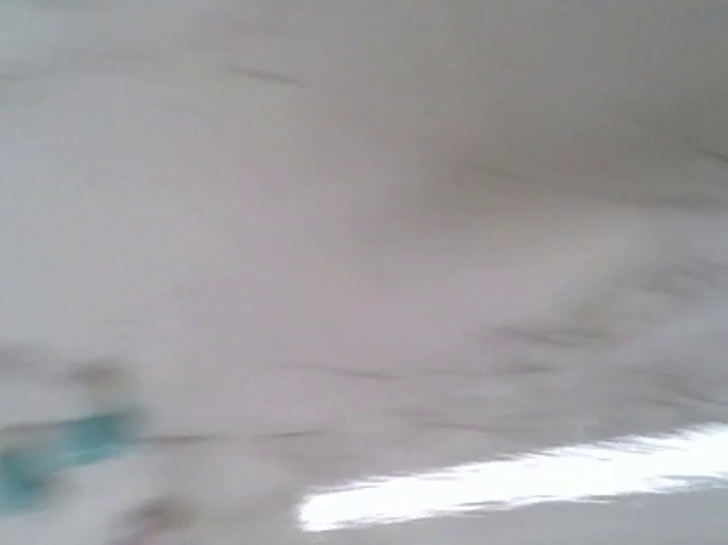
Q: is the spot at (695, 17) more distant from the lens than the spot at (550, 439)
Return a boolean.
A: False
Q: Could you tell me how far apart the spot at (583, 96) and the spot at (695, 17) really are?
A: 0.021 metres
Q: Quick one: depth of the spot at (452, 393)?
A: 0.165 metres
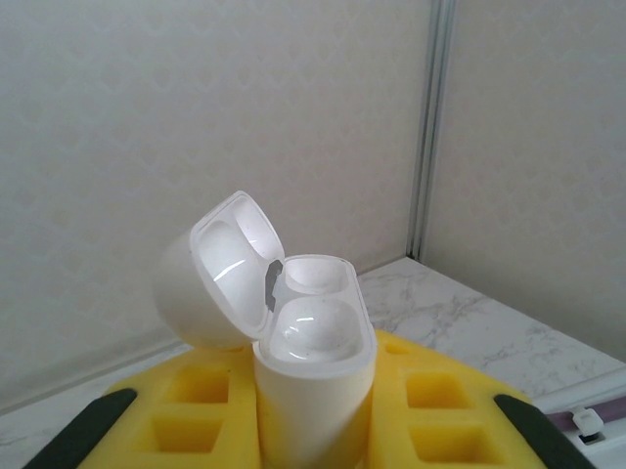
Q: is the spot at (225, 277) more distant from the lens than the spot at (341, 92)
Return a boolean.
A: False
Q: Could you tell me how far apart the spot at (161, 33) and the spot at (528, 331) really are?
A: 0.788 metres
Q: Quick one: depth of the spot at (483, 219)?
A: 0.864 metres
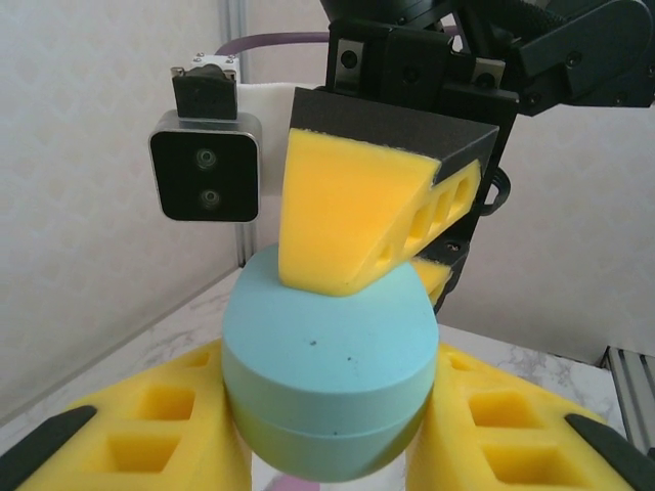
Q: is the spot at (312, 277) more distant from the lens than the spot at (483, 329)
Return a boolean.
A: False
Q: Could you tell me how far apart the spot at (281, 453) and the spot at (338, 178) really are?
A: 0.050 metres
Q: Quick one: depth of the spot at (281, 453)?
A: 0.063 metres
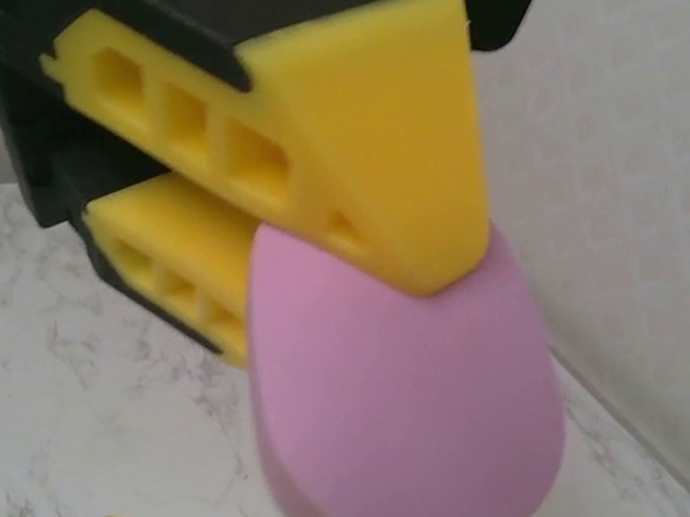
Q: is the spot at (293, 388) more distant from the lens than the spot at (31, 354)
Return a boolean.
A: False
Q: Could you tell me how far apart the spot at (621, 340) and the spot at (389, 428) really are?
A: 0.589 metres
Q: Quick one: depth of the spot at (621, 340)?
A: 0.603 metres
